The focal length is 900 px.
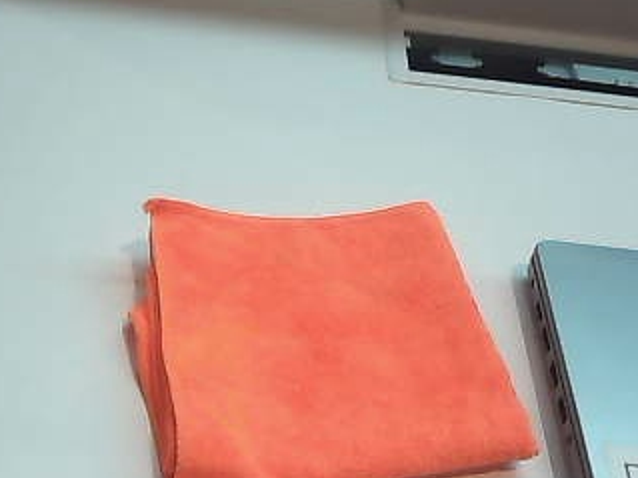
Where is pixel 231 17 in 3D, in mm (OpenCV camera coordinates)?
(-64, -158, 665)

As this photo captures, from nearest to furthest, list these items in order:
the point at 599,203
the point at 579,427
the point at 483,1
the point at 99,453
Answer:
the point at 99,453 → the point at 579,427 → the point at 599,203 → the point at 483,1

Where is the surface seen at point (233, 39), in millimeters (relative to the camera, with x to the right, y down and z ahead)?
(-60, -137, 639)

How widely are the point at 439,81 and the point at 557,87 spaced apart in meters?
0.084

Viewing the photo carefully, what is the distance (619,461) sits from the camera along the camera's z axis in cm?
36.8

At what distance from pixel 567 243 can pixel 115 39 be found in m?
0.327

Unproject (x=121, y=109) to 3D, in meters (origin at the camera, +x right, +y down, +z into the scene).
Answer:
(-0.120, -0.078, 0.551)

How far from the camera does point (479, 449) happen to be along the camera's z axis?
36.9 centimetres

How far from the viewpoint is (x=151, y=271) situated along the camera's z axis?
411 millimetres

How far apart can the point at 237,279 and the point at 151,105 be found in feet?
0.593

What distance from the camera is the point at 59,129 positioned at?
52.7cm

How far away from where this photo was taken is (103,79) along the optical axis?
0.575m

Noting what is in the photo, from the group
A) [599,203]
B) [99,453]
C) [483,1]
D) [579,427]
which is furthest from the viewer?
[483,1]

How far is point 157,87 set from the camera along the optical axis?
578 millimetres

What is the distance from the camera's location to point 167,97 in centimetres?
57.1

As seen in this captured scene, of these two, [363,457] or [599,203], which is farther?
[599,203]

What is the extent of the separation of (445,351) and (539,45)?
0.366 m

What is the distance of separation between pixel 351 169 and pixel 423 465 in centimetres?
22.1

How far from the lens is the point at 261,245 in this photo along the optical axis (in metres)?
0.442

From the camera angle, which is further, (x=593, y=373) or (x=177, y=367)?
(x=593, y=373)

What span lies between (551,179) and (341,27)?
0.670 ft

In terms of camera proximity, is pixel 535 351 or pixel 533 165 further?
pixel 533 165

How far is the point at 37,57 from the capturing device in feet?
1.914
